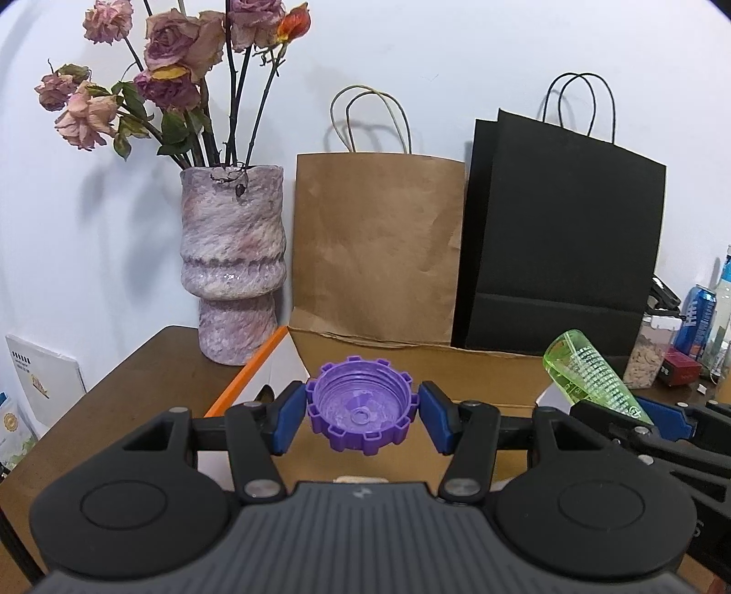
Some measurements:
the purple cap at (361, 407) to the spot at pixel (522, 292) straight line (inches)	10.5
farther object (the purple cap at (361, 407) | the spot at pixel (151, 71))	spot at pixel (151, 71)
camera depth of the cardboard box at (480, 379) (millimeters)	359
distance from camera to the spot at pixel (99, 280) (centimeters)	50.8
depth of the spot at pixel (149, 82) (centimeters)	20.5
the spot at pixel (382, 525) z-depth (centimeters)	5.0
